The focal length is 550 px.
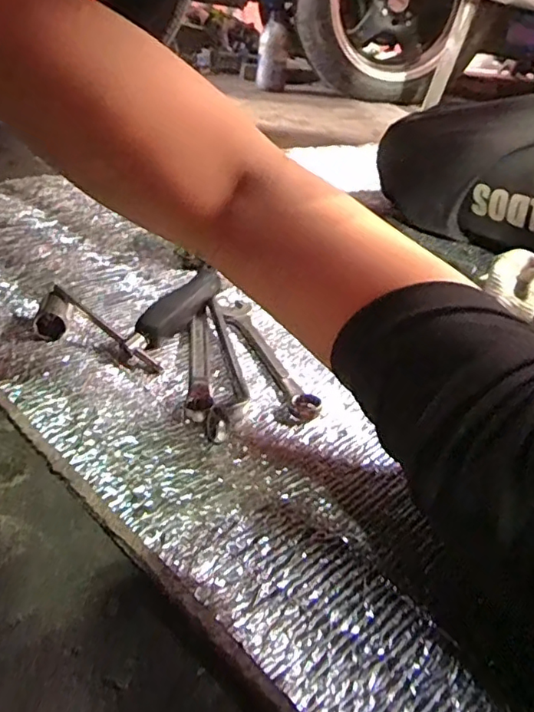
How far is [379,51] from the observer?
1678 mm

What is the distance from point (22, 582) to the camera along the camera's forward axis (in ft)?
0.82

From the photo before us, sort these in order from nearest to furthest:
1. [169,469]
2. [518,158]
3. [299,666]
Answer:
[299,666], [169,469], [518,158]

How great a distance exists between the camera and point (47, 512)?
288 millimetres

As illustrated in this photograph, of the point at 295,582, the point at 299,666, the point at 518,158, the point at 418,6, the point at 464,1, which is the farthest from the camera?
the point at 418,6

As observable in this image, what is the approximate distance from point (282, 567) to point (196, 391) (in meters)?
0.13

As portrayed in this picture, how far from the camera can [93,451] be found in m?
0.31

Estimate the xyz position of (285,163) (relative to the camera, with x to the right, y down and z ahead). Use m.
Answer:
(0.010, -0.105, 0.302)

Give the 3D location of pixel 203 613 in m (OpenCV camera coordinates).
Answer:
(-0.026, 0.108, 0.231)

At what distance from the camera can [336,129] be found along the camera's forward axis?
4.421 ft

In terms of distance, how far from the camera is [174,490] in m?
0.29

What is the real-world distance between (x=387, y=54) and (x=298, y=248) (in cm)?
170.3

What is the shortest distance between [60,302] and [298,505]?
23.6 centimetres

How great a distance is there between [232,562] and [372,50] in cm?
178.9

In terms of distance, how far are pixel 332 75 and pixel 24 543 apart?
1.75 meters

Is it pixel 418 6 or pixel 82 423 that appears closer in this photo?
pixel 82 423

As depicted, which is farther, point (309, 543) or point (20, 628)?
point (309, 543)

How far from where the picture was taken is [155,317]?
399 mm

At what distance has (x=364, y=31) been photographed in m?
1.65

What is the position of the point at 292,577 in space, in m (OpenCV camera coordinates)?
(0.012, 0.100, 0.250)

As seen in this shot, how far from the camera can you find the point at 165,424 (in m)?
0.33

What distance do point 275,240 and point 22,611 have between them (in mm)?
204

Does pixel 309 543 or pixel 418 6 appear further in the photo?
pixel 418 6
